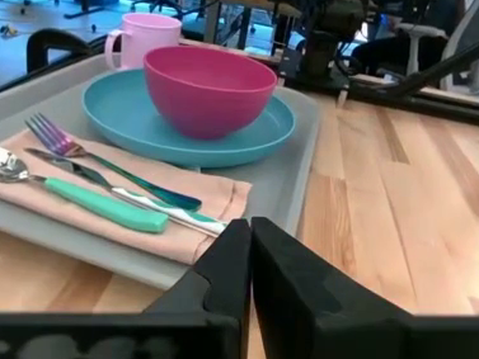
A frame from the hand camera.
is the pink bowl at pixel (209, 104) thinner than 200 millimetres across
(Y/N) Y
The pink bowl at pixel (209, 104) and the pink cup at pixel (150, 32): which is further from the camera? The pink cup
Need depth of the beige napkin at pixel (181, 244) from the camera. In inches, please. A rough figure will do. 12 inches
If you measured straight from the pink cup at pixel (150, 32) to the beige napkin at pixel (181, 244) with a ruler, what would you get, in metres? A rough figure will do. 0.40 metres
